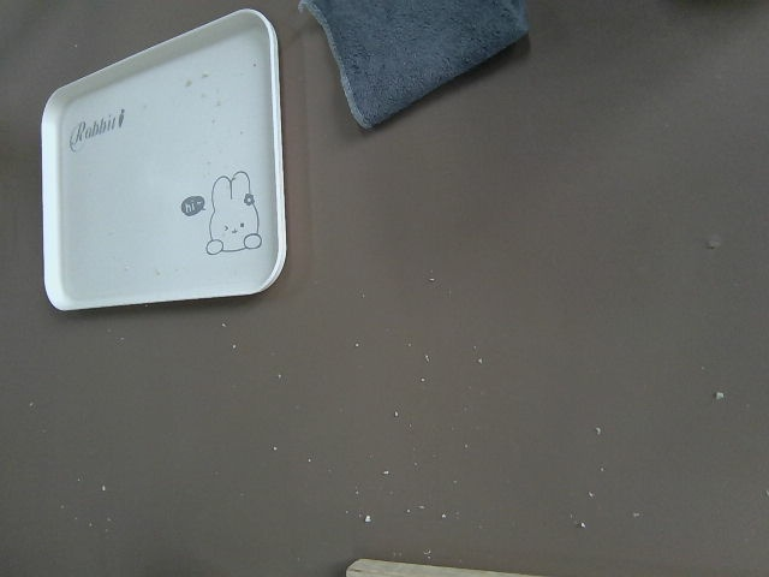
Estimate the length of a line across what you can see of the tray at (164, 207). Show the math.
Physical size ~ 22.5 cm
Edges: (155, 46), (167, 299)
Apparent size = sqrt((167 - 155)**2 + (299 - 46)**2) = 253 px
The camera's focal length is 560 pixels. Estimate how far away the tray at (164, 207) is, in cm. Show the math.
Distance from the camera = focal length * physical size / apparent size = 560 * 22.5 / 253 = 49.8 cm
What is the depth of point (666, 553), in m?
0.288
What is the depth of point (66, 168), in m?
0.563
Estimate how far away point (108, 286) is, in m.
0.523
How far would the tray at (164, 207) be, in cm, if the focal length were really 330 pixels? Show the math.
Distance from the camera = focal length * physical size / apparent size = 330 * 22.5 / 253 = 29.3 cm
